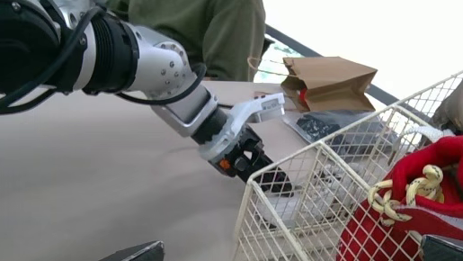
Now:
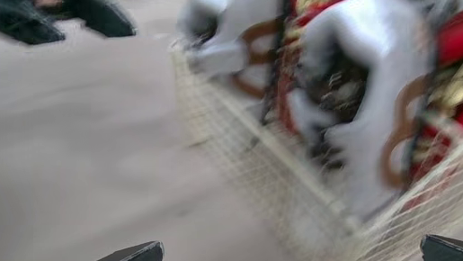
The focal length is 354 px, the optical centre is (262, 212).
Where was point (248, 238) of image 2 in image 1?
out of view
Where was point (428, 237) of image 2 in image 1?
on the gripper
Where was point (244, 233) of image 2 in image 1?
out of view
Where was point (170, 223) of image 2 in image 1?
out of view
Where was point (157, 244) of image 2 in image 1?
on the gripper
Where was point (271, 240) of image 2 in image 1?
out of view
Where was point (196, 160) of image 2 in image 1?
out of view
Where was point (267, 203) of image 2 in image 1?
out of view
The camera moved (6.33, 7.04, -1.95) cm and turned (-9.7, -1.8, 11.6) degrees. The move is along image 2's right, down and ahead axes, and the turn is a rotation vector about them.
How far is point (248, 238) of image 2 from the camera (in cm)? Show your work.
Match in image 1: out of view, so can't triangulate
Depth by eye ≈ 30.4 cm
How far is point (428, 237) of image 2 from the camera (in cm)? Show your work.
Match in image 1: it moves with the camera, so can't triangulate
Depth by eye ≈ 10.0 cm
